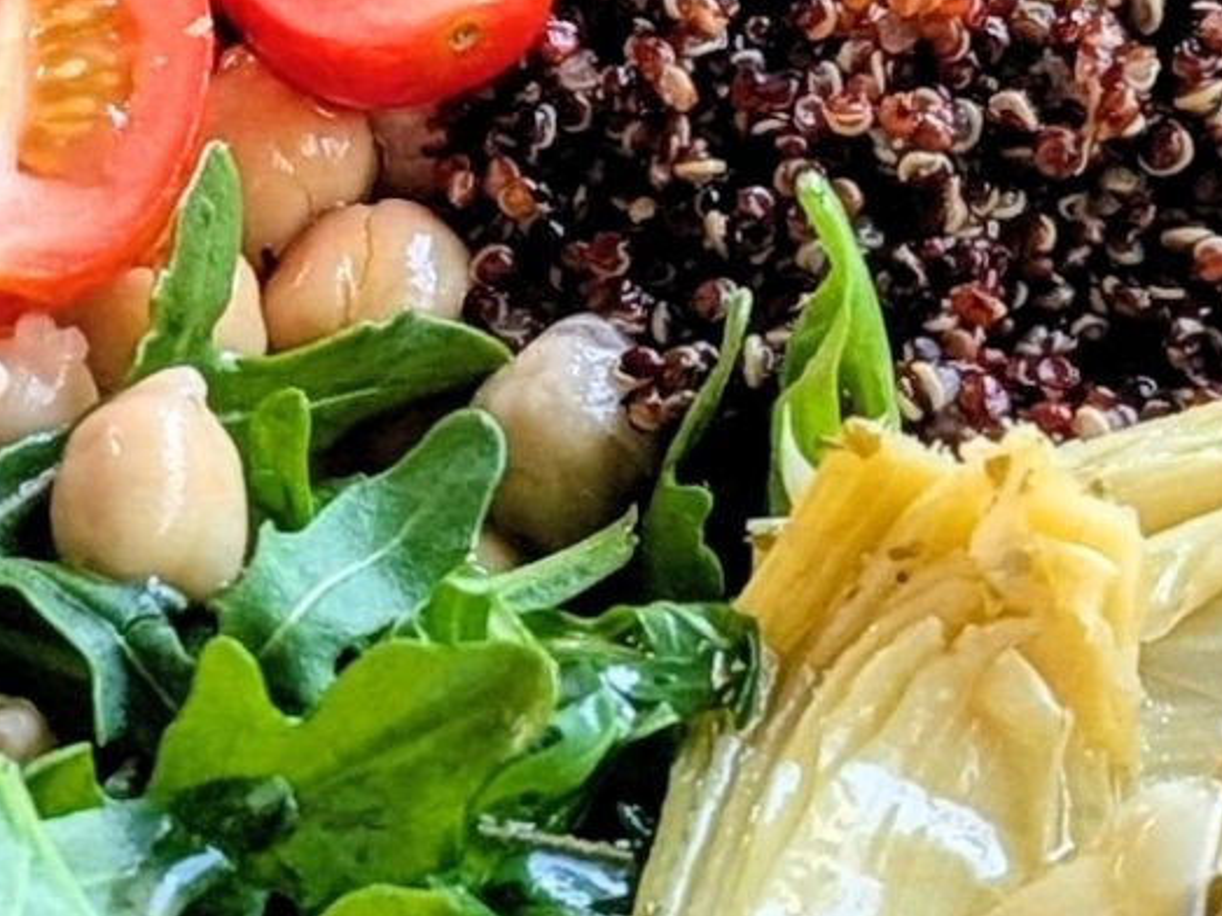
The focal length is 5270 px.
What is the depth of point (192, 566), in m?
0.281
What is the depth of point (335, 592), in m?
0.281
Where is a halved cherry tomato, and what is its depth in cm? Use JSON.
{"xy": [5, 68], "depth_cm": 29.5}
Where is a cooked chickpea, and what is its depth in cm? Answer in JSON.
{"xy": [153, 489], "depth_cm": 27.9}
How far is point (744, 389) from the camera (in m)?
0.298
